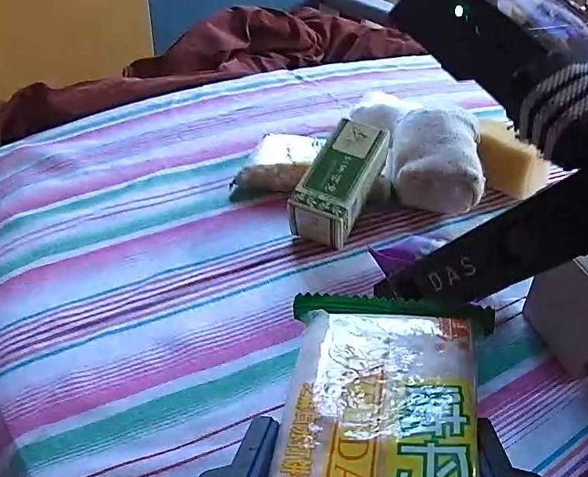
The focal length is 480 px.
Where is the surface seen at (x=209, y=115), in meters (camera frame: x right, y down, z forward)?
(-0.077, -0.111, 0.418)

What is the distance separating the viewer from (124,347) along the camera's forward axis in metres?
0.216

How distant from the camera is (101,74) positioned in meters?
0.871

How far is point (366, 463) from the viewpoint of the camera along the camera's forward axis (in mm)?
95

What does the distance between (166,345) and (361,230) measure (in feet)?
0.437

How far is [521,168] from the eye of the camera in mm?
294

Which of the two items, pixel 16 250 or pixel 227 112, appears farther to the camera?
pixel 227 112

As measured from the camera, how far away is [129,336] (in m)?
0.222

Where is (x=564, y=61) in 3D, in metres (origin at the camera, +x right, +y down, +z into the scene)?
(0.070, -0.051, 0.109)

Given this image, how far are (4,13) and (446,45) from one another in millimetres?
930

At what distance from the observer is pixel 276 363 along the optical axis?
209mm

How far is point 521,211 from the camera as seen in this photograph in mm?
119

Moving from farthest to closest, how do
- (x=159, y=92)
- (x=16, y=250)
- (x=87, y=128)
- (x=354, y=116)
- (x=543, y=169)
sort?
(x=159, y=92), (x=87, y=128), (x=354, y=116), (x=543, y=169), (x=16, y=250)

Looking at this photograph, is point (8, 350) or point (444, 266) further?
point (8, 350)

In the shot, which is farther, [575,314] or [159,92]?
[159,92]

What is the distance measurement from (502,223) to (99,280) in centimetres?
21.3

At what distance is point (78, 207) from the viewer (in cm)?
31.1

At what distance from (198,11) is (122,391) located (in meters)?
0.891

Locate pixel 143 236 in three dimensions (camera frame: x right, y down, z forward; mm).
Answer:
(-92, -3, 285)

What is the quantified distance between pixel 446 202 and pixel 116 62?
81.9 centimetres

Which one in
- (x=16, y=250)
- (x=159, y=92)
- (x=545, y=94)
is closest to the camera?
(x=545, y=94)

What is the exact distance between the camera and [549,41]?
0.368 feet

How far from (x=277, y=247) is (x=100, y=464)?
0.498ft
